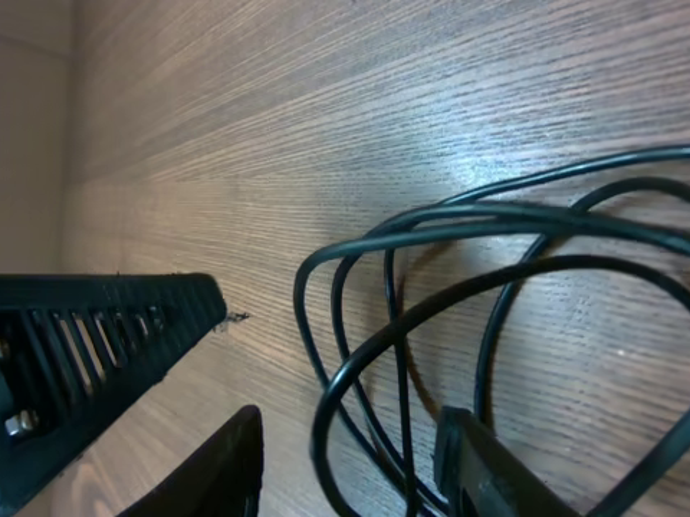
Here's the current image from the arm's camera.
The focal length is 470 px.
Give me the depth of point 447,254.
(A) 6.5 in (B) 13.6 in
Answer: (A)
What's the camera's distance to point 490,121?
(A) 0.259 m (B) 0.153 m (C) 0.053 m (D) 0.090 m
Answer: (B)
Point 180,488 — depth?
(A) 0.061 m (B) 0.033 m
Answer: (A)
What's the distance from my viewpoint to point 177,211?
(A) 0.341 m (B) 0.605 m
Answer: (A)
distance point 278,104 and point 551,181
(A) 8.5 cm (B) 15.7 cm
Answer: (B)
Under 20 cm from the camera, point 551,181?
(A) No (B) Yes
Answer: (B)
